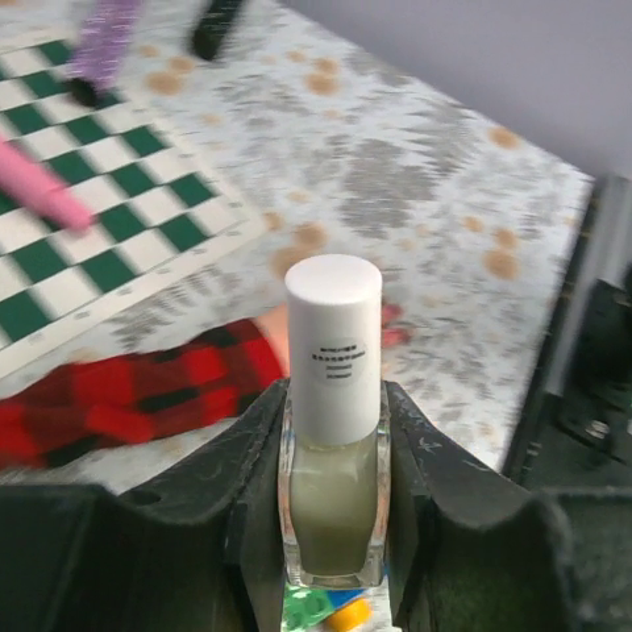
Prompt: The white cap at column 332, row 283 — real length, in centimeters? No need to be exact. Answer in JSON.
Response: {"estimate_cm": 3}

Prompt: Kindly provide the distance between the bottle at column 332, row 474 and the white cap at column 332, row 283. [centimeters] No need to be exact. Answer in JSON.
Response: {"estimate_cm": 3}

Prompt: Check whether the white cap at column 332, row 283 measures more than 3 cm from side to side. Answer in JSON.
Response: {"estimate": false}

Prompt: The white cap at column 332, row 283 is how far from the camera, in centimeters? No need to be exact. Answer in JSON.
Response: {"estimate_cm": 9}

